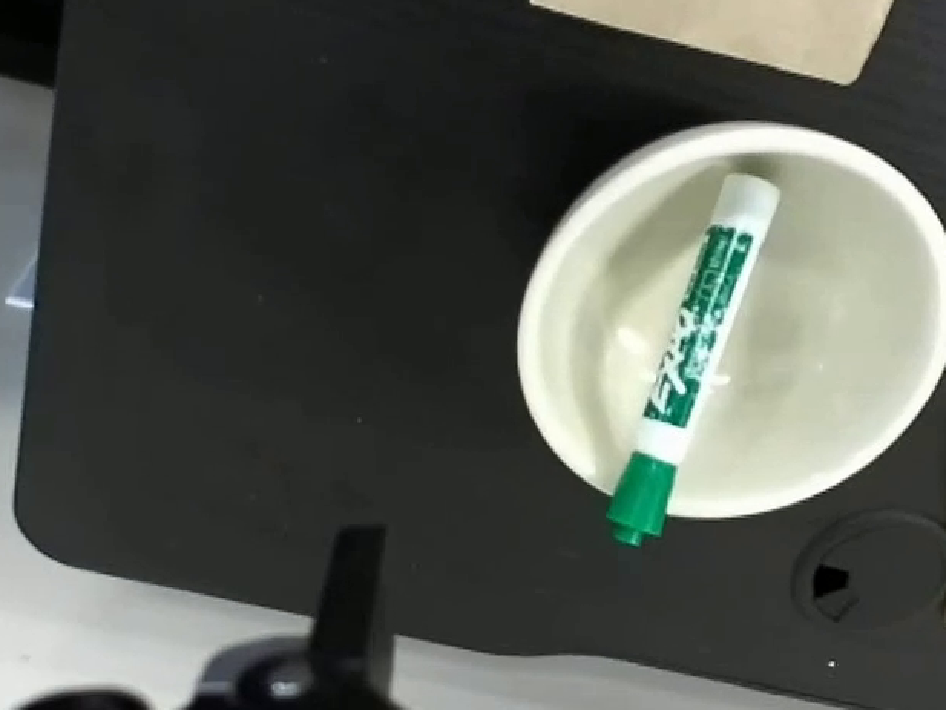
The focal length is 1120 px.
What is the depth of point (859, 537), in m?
0.452
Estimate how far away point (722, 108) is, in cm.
35.6
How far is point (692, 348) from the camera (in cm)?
33.4
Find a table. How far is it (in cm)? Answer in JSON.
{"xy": [256, 393], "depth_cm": 40.9}
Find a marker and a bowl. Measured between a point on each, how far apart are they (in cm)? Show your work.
Marker: at (693, 347), depth ≈ 33.4 cm
Bowl: at (848, 331), depth ≈ 36.0 cm
Difference across the image ≈ 5.5 cm
Depth difference = 36.0 − 33.4 = 2.6 cm
Total distance = √(difference across the image² + depth difference²) = √(5.5² + 2.6²) = 6.1 cm
